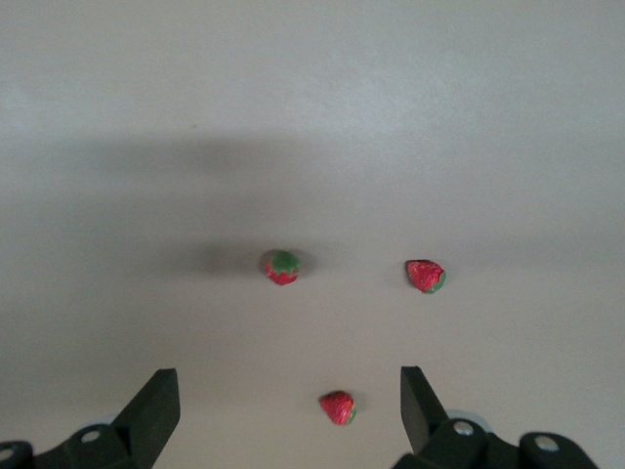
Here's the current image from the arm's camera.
**Question:** how much to move the arm left or right and up or down so it lines up with the strawberry at 339,405
1) 3.9cm left and 14.6cm up
2) 3.9cm right and 14.6cm down
3) 3.9cm right and 14.6cm up
4) 3.9cm left and 14.6cm down
**Answer:** 2) 3.9cm right and 14.6cm down

**Question:** Does the TCP fall short of the strawberry at 339,405 after 10cm along its heading?
1) No
2) Yes
**Answer:** 2) Yes

